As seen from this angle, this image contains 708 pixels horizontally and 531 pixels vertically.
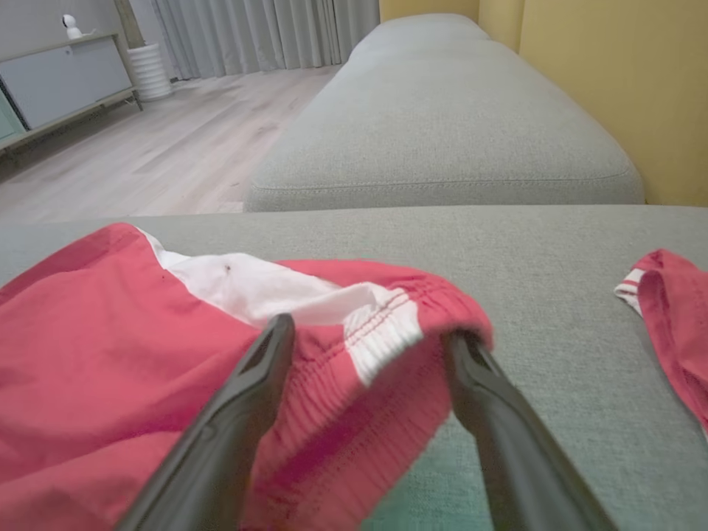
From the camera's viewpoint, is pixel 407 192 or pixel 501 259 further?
pixel 407 192

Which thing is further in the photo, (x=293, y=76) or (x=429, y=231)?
(x=293, y=76)

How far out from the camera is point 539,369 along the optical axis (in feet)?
0.56

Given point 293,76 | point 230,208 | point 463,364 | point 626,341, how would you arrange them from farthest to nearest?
point 293,76, point 230,208, point 626,341, point 463,364

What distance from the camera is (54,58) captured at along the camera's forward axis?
2.05 m

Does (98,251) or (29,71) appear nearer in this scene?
(98,251)

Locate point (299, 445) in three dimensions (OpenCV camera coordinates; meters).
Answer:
(-0.014, 0.048, 0.092)

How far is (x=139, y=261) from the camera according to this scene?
0.26 m

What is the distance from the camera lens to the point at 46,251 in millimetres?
346

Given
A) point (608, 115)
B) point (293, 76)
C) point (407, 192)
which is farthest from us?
point (293, 76)

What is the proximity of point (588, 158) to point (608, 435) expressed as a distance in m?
0.42

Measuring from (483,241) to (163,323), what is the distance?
21.9 centimetres

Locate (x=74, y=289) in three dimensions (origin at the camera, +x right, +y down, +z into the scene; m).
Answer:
(-0.182, 0.016, 0.237)

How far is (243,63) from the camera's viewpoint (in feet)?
11.42

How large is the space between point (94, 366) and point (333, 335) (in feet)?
0.45

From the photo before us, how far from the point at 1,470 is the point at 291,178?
1.424 feet

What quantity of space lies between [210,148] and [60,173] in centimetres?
74.2

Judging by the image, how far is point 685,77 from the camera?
43.0cm

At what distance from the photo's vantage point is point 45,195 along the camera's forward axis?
1.58 m

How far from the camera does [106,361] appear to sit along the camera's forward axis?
0.17 metres

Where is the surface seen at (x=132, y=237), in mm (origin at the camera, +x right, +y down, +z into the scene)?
(-174, -22, 290)

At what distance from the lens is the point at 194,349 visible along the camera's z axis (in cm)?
15.3

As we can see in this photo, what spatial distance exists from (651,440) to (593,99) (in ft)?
2.39
